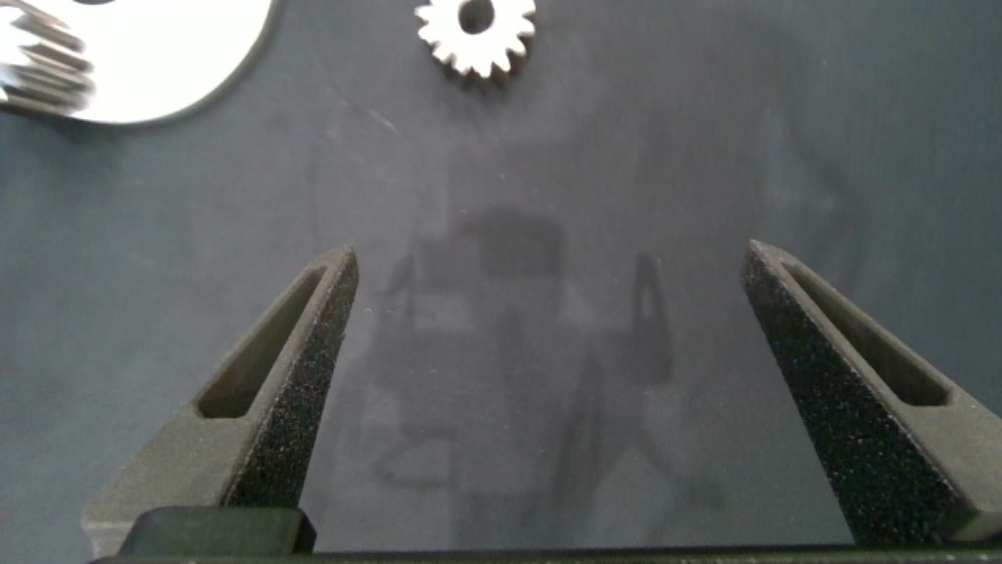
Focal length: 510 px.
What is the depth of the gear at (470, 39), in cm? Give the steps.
Actual span: about 3.8 cm
Endpoints: (421, 39), (523, 39)
Span in the image = 523 - 421 = 102 px
Distance from the camera = focal length * actual span / span in the image = 510 * 3.8 / 102 = 19.0 cm
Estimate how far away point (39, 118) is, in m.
0.210
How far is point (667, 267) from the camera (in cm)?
21.9
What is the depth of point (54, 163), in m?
0.213
